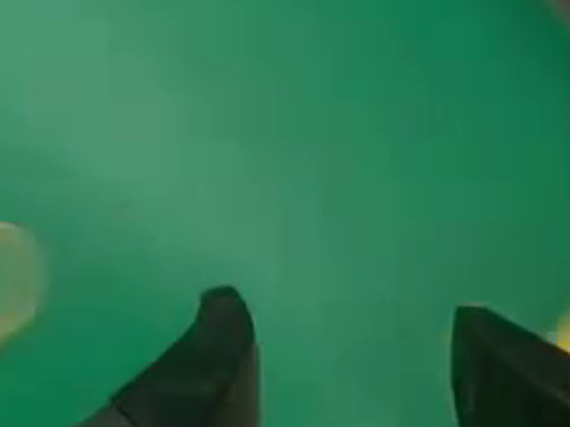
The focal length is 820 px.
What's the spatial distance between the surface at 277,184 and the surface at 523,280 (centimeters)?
7.0
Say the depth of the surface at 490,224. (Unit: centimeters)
21.6
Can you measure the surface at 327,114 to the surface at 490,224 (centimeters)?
5.2
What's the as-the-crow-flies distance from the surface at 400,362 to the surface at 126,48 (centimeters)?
10.5
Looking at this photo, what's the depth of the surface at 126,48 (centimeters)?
20.4
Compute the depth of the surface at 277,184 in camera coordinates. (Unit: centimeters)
20.7
